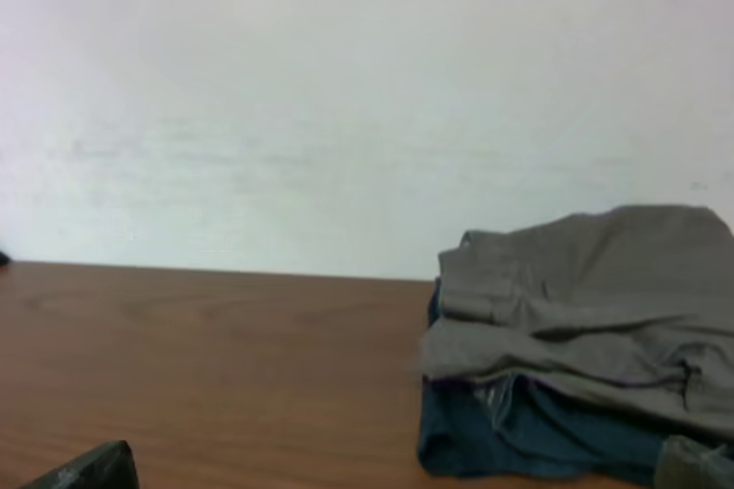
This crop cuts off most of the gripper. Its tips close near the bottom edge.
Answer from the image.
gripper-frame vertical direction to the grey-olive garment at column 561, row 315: Down
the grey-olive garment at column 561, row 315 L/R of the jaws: Right
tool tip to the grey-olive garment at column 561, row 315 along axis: 23.4 centimetres
